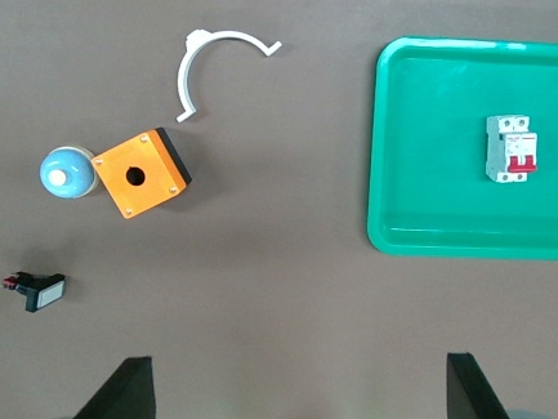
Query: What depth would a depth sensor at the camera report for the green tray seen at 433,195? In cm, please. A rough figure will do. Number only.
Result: 62
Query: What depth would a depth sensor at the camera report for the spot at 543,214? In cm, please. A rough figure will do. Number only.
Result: 61
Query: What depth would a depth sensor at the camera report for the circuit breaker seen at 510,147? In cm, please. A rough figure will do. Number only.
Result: 53
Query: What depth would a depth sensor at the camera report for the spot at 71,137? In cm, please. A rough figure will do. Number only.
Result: 63
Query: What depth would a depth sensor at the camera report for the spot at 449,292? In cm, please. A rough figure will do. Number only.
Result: 65
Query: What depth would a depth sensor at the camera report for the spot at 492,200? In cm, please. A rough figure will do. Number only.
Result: 61
